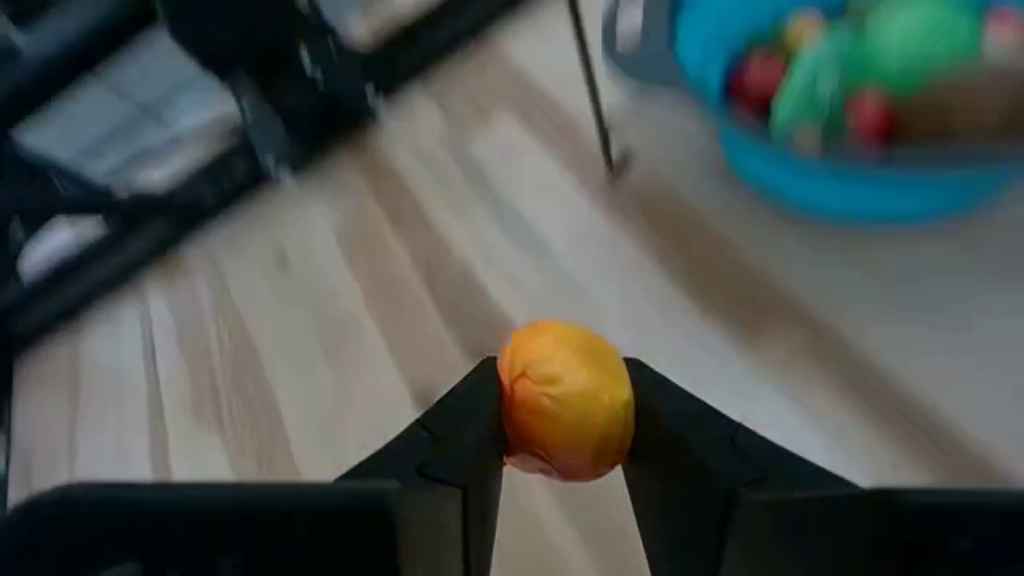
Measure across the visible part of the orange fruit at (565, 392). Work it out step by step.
Physical span ~ 2.8 cm
Edges: (565, 322), (565, 480)
Span in the image = 480 - 322 = 158 px
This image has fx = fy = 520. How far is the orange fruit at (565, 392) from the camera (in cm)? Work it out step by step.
Distance from the camera = focal length * physical span / span in the image = 520 * 2.8 / 158 = 9.2 cm
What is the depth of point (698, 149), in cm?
29.4
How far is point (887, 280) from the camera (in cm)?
23.0
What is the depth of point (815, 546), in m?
0.045
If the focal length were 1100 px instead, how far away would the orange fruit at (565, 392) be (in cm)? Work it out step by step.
Distance from the camera = focal length * physical span / span in the image = 1100 * 2.8 / 158 = 19.5 cm
